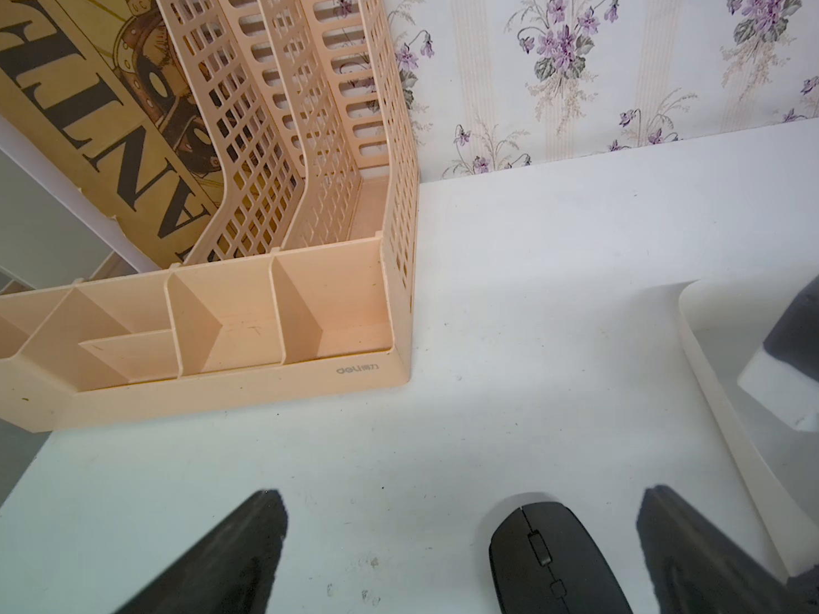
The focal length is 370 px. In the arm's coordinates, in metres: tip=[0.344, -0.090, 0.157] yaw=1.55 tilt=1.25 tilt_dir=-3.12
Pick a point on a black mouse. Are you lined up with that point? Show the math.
Black mouse: pixel (556, 585)
Where the gripper would land if it went straight down: (498, 596)
Offset right in the image ≈ 0.029 m
Offset up in the image ≈ 0.003 m
Image right, in the arm's axes = (cos(yaw), sin(yaw)) = (cos(1.55), sin(1.55)) = (0.021, 1.000)
Image up, in the arm's axes = (-sin(yaw), cos(yaw)) = (-1.000, 0.021)
Move = offset right × image right + offset up × image up = 0.029 × (0.021, 1.000) + 0.003 × (-1.000, 0.021) = (-0.002, 0.029) m
New position = tip + move = (0.344, -0.090) + (-0.002, 0.029) = (0.342, -0.061) m
Distance to move = √((-0.002)² + 0.029²) = 0.029 m
Lined up (within 0.02 m)? 0.029 ≥ 0.02, so no
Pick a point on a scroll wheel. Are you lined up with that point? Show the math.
Scroll wheel: pixel (538, 544)
Where the gripper would land if it went straight down: (498, 596)
Offset right in the image ≈ 0.022 m
Offset up in the image ≈ 0.019 m
Image right, in the arm's axes = (cos(yaw), sin(yaw)) = (cos(1.55), sin(1.55)) = (0.021, 1.000)
Image up, in the arm's axes = (-sin(yaw), cos(yaw)) = (-1.000, 0.021)
Move = offset right × image right + offset up × image up = 0.022 × (0.021, 1.000) + 0.019 × (-1.000, 0.021) = (-0.019, 0.022) m
New position = tip + move = (0.344, -0.090) + (-0.019, 0.022) = (0.325, -0.068) m
Distance to move = √((-0.019)² + 0.022²) = 0.029 m
Lined up (within 0.02 m)? 0.029 ≥ 0.02, so no
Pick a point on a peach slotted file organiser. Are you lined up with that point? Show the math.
Peach slotted file organiser: pixel (278, 317)
Where the gripper would land if it went straight down: (498, 596)
Offset right in the image ≈ -0.146 m
Offset up in the image ≈ 0.146 m
Image right, in the arm's axes = (cos(yaw), sin(yaw)) = (cos(1.55), sin(1.55)) = (0.021, 1.000)
Image up, in the arm's axes = (-sin(yaw), cos(yaw)) = (-1.000, 0.021)
Move = offset right × image right + offset up × image up = -0.146 × (0.021, 1.000) + 0.146 × (-1.000, 0.021) = (-0.149, -0.143) m
New position = tip + move = (0.344, -0.090) + (-0.149, -0.143) = (0.195, -0.233) m
Distance to move = √((-0.149)² + (-0.143)²) = 0.207 m
Lined up (within 0.02 m)? 0.207 ≥ 0.02, so no
